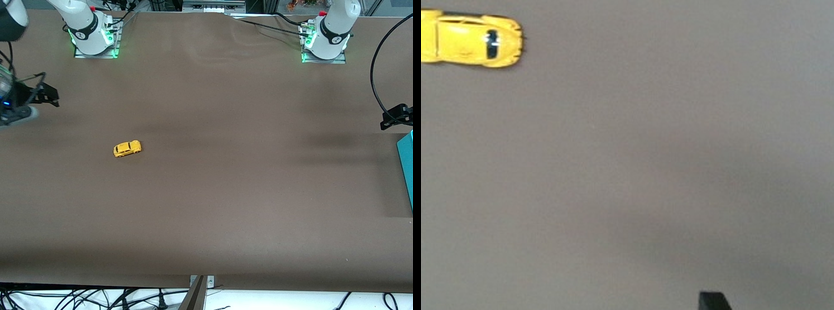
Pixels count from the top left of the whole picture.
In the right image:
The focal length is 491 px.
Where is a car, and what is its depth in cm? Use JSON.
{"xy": [464, 38], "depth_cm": 42.3}
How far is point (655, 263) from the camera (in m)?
0.508
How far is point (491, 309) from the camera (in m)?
0.537
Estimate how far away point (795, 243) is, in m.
0.491
